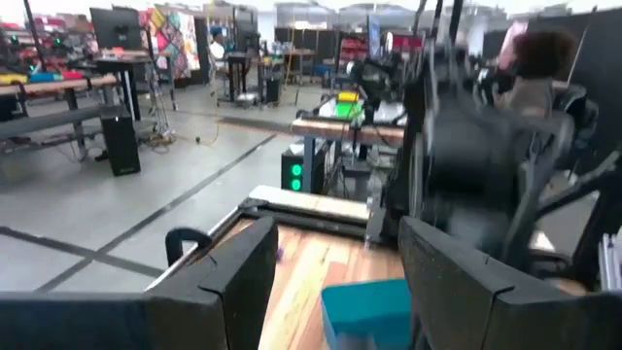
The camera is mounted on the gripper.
- What planar move lines the claw up with the teal bin at pixel (365, 307), no forward motion? (in millimeters) Answer in a sentence.
- The horizontal and vertical correction to target the teal bin at pixel (365, 307) is 73 mm to the right and 310 mm down.
- How far forward must the end effector still travel before its fingertips draw level with the teal bin at pixel (365, 307)? (in millimeters) Answer in a sentence.
- In the pointing direction, the distance still to close between the jaws and the teal bin at pixel (365, 307) is 303 mm.
